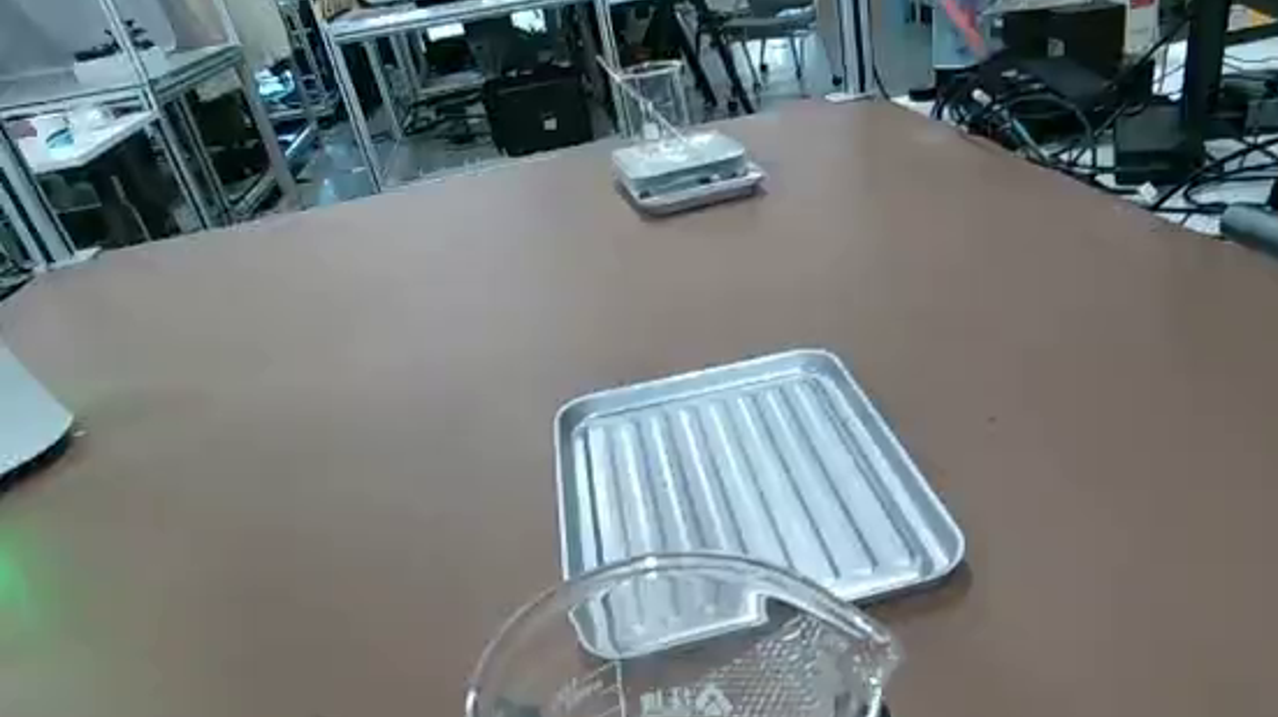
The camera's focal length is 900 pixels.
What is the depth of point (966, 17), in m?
1.256
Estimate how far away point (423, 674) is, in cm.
43.1
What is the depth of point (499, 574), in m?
0.487
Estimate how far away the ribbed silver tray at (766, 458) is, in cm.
52.6
